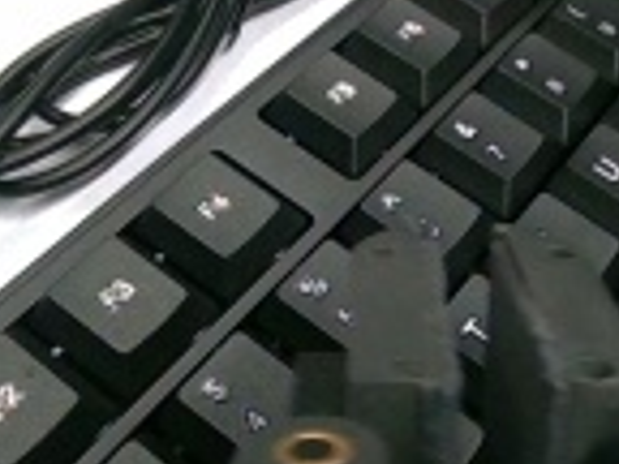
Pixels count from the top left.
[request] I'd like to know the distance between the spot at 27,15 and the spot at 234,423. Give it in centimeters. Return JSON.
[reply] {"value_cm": 10.4}
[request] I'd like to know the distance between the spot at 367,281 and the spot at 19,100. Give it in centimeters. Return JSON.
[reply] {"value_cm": 8.6}
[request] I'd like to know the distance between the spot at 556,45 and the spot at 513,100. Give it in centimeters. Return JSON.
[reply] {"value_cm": 1.6}
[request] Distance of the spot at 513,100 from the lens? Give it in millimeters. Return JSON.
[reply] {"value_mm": 153}
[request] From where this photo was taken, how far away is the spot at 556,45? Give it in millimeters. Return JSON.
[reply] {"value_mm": 160}
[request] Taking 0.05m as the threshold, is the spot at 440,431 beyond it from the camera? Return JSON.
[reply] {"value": true}
